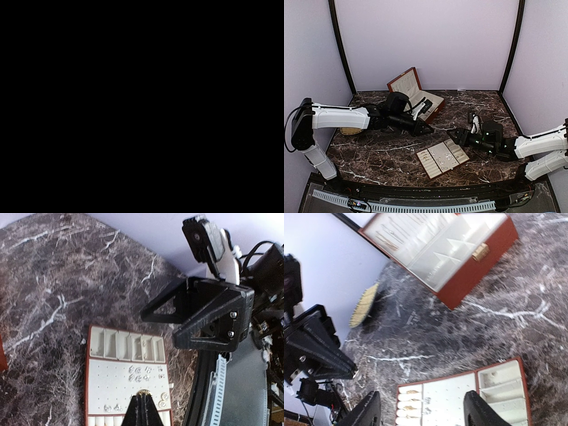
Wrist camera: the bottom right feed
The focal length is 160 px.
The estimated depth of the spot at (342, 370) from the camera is 126 mm.
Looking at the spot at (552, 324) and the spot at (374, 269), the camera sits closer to the spot at (552, 324).
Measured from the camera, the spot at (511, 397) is 145 mm away.
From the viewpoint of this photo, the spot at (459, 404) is 181 mm away.
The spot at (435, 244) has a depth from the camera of 389 mm.
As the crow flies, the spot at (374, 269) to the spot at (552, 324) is 832 mm.
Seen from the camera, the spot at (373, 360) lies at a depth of 410 mm.
